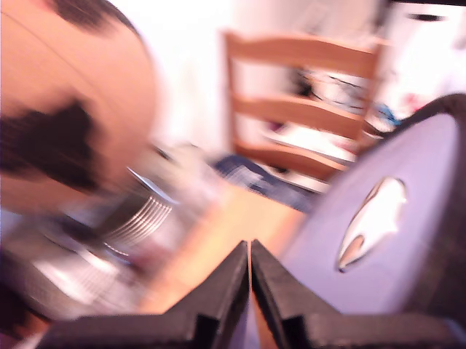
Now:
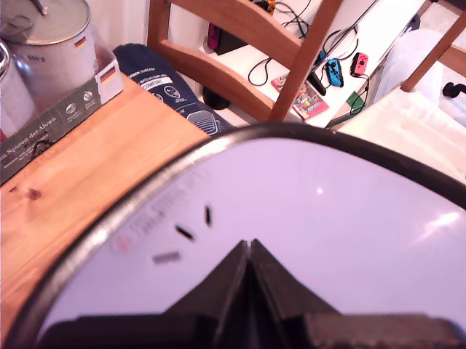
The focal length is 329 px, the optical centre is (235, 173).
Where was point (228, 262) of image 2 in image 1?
on the gripper
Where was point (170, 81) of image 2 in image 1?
[256, 175]
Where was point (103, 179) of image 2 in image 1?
hidden
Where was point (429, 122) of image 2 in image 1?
out of view
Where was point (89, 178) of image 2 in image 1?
hidden
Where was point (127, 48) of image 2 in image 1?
[218, 158]
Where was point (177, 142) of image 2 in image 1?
[279, 225]
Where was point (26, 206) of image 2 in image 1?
hidden
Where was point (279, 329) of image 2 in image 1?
on the gripper
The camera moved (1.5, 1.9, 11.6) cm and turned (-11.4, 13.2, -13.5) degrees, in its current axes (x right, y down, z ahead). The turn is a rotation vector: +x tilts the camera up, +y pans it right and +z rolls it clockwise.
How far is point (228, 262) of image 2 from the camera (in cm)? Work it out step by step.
In image 1: it moves with the camera, so can't triangulate
Depth ≈ 10.9 cm
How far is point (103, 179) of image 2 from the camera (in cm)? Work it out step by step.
In image 1: hidden, so can't triangulate
Depth ≈ 40.1 cm
